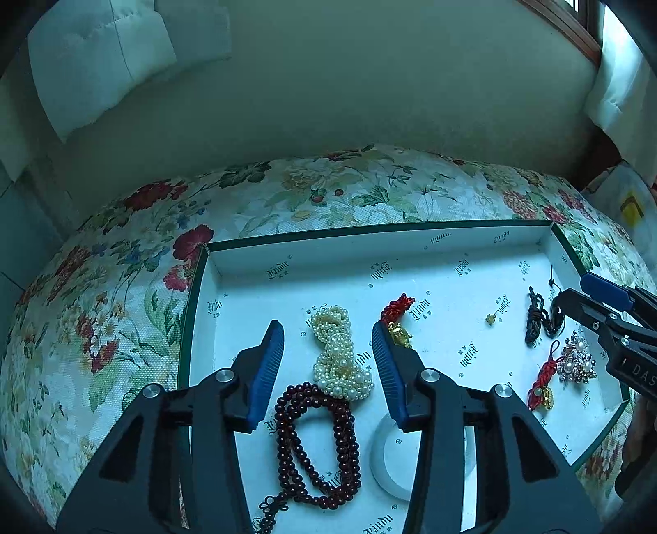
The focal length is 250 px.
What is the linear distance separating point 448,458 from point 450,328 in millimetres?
131

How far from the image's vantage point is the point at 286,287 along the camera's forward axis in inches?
7.17

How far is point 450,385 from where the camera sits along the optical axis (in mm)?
69

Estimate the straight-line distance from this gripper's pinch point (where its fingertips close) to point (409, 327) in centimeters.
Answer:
6.4

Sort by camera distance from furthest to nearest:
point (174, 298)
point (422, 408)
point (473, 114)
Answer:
1. point (473, 114)
2. point (174, 298)
3. point (422, 408)

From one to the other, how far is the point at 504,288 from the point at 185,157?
1.447ft

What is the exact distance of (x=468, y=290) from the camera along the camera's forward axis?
17.9 centimetres

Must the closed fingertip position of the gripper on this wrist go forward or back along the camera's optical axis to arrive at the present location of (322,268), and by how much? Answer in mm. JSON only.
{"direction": "forward", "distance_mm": 57}

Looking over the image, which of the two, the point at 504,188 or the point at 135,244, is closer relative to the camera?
the point at 135,244

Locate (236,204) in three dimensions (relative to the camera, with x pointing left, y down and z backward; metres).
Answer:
(0.105, -0.070, -0.272)

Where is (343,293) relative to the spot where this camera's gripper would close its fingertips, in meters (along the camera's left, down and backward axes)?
(-0.011, -0.014, -0.048)

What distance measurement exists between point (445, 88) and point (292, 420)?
0.476m

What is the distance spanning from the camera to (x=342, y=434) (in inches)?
4.52

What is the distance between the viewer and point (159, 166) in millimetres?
319

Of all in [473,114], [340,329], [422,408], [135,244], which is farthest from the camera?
[473,114]

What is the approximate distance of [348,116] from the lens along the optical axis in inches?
13.49

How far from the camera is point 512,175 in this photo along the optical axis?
34.0cm

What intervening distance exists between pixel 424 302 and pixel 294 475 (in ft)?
0.469

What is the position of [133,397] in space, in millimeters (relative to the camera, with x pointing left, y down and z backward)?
(142, 96, -124)

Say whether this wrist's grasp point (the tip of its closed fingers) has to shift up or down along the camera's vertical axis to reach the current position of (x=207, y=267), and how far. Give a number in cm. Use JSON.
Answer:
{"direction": "up", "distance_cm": 3.3}

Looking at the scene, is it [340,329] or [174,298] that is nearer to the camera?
[340,329]

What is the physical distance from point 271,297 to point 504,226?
0.207m

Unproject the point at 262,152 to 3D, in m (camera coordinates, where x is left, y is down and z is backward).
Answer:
(0.101, -0.173, -0.351)

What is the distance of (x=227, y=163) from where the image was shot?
13.70 inches

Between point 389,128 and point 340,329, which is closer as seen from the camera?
point 340,329

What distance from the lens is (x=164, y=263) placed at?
215mm

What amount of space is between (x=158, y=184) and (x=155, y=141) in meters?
0.071
